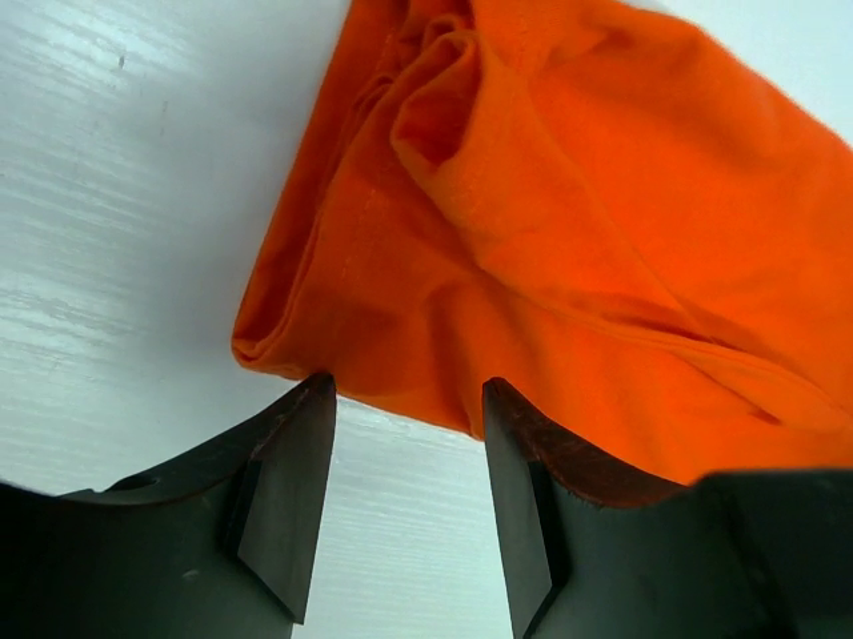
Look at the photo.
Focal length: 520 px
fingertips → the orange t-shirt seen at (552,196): 0.065 m
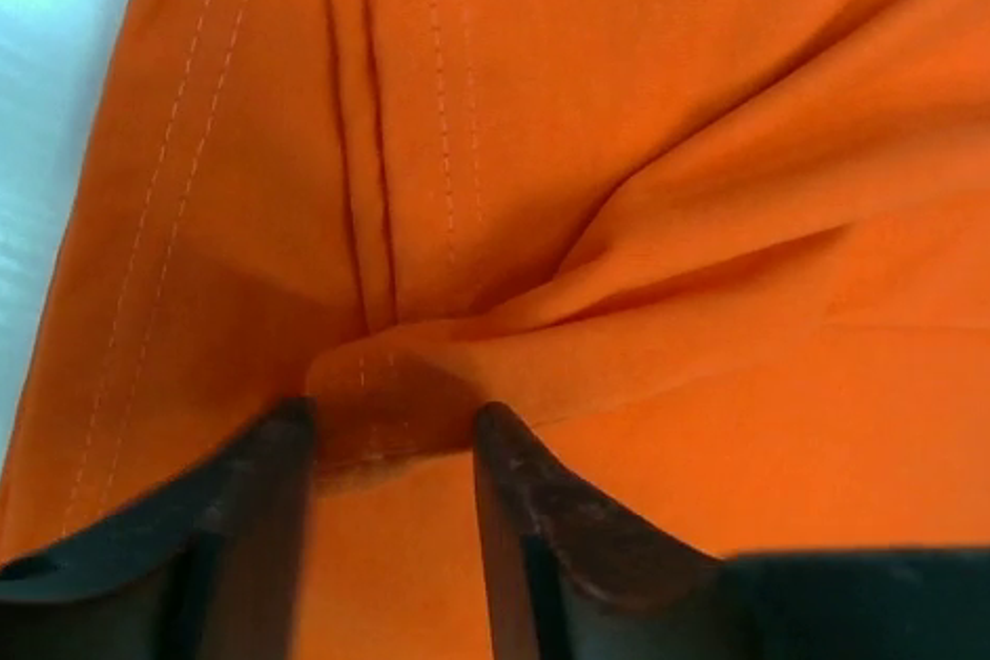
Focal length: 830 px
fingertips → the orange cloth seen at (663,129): 0.078 m
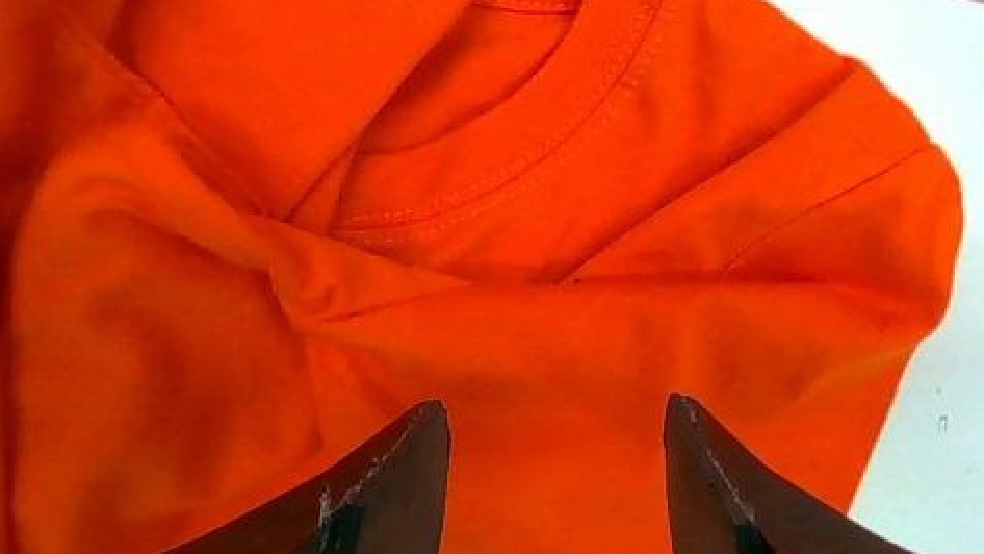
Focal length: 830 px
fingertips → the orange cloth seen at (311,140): 0.098 m
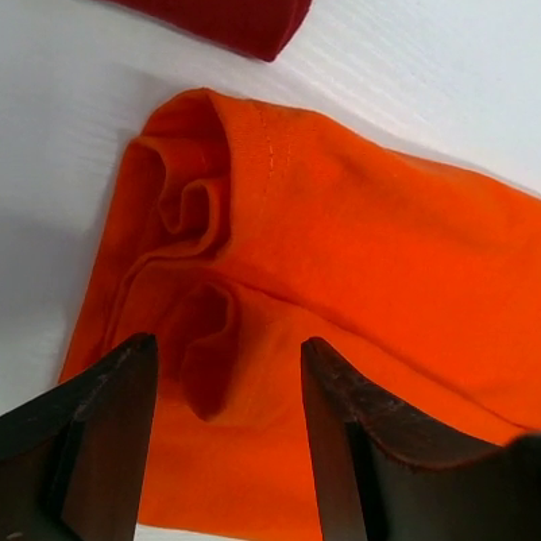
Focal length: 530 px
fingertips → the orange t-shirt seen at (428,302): 0.101 m
